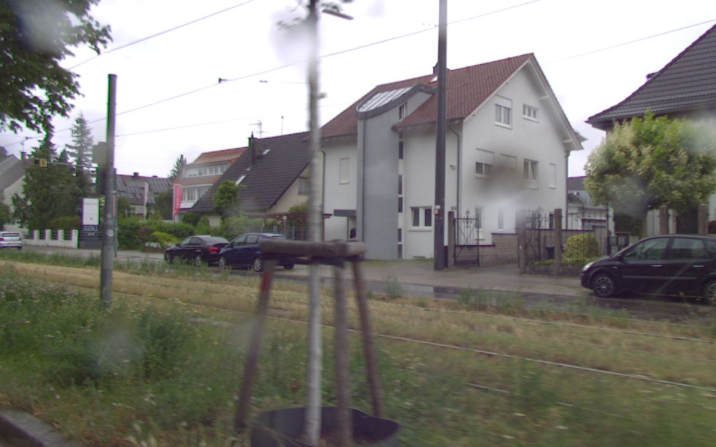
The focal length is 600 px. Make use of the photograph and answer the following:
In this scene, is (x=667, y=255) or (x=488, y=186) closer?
(x=667, y=255)

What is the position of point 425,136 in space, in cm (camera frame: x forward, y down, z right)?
(3124, -439, 354)

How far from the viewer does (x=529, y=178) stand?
34.4 meters

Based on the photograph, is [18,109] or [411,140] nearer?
[18,109]

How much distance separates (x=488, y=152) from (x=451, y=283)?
13.6 m

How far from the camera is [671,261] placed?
45.1 feet

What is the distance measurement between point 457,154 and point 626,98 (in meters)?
8.22

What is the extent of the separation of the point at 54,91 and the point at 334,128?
1043 inches

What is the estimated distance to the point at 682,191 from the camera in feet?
64.9

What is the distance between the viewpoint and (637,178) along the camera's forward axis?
21884 mm

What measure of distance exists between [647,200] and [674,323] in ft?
39.9

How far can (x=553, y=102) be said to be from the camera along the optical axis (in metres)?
34.9

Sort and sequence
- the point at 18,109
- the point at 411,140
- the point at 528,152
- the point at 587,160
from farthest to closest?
the point at 528,152
the point at 411,140
the point at 587,160
the point at 18,109

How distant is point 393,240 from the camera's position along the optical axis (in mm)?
31653

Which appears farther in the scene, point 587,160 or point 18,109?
point 587,160

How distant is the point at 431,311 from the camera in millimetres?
11748

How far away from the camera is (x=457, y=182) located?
2970 cm

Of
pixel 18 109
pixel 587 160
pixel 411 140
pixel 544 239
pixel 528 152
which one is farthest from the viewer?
pixel 528 152

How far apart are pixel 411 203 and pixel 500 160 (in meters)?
5.40

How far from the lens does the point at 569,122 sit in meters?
35.9

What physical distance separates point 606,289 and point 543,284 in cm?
344

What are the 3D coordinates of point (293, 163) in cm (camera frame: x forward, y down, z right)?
(4388, -419, -459)

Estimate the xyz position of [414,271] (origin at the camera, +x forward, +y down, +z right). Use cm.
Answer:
(2361, 183, 225)
